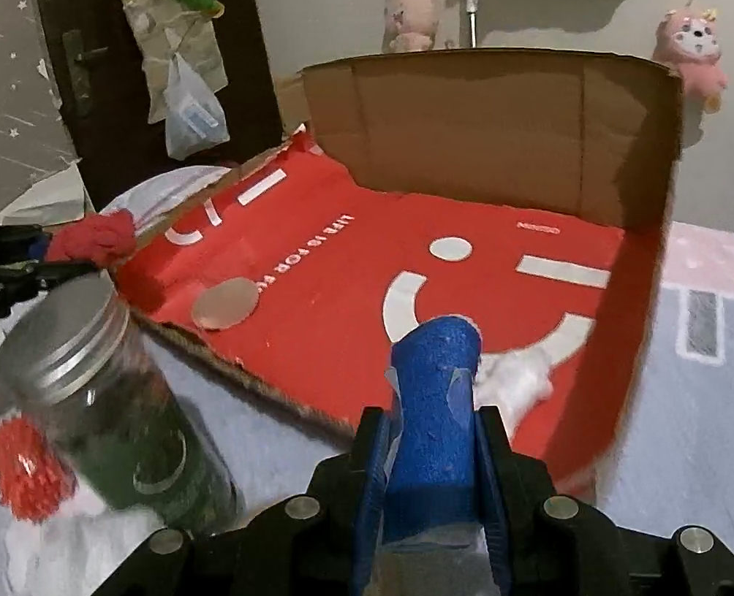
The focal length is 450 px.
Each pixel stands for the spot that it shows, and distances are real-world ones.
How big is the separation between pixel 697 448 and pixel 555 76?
26.7cm

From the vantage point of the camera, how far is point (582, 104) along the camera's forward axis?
0.927 ft

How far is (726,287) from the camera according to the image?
0.240 metres

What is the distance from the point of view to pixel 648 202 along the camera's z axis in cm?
28.9

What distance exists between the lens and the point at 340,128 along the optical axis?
43.7 cm

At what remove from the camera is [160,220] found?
0.352 metres

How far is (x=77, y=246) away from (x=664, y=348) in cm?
36.5

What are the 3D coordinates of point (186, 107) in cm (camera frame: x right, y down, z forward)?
(-55.4, -56.3, 119.4)

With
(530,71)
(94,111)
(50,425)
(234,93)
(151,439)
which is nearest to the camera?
(50,425)

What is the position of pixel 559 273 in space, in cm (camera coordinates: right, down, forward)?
(13.2, -1.7, 29.2)

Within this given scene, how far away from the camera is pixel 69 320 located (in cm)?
13.1

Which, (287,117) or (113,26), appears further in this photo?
(113,26)

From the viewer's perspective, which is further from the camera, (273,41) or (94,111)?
(273,41)

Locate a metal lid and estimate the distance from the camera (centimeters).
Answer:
(63,337), 12.2 centimeters

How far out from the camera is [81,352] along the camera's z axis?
12.2 centimetres

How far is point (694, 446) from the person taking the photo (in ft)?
0.541

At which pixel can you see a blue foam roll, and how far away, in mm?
(435, 410), 110 mm

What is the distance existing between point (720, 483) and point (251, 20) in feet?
5.910

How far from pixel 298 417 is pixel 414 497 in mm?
155
